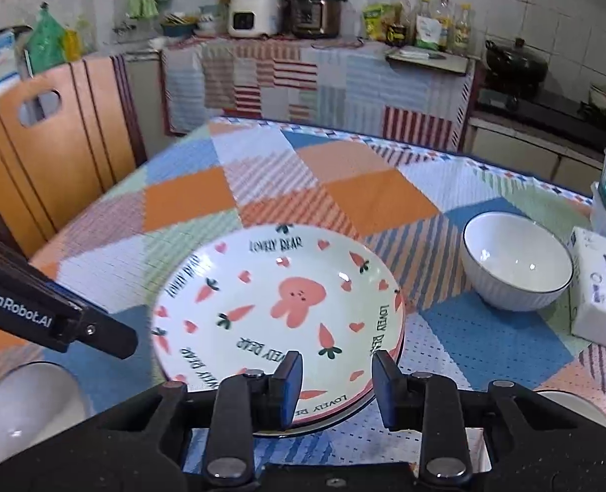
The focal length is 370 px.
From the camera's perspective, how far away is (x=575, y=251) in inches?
13.39

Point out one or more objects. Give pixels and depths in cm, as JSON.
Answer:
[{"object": "empty ribbed white bowl", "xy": [516, 262], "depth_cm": 33.8}]

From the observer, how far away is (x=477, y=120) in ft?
3.721

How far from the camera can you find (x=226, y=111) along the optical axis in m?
1.541

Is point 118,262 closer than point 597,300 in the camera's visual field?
No

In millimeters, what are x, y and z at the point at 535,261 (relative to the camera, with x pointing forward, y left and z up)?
(327, -236, -12)

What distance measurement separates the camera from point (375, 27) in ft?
4.639

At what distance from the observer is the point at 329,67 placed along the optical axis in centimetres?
124.6

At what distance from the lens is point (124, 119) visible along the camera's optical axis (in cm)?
68.7

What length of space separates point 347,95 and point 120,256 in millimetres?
1108

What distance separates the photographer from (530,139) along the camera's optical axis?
42.29 inches

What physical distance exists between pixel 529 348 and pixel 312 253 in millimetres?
226

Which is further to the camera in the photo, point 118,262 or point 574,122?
point 574,122

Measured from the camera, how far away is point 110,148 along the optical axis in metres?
0.684

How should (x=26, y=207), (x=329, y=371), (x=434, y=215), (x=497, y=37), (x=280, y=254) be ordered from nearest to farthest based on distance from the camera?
(x=329, y=371), (x=280, y=254), (x=434, y=215), (x=26, y=207), (x=497, y=37)

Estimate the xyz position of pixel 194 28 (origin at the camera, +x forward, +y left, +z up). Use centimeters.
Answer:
(163.0, 57.7, 112.8)

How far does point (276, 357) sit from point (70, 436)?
0.225m

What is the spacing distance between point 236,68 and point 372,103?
58.0 centimetres
